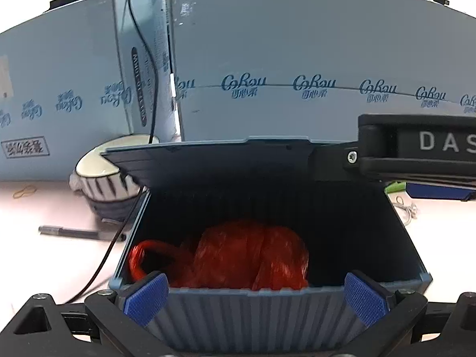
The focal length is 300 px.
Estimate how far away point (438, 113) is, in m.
0.37
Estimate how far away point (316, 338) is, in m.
0.21
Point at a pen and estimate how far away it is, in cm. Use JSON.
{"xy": [46, 230], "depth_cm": 33.8}
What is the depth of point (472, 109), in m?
0.37
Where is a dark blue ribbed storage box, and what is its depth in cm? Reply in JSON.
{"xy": [349, 226], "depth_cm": 28.4}
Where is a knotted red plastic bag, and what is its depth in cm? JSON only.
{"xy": [253, 255], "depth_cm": 21.0}
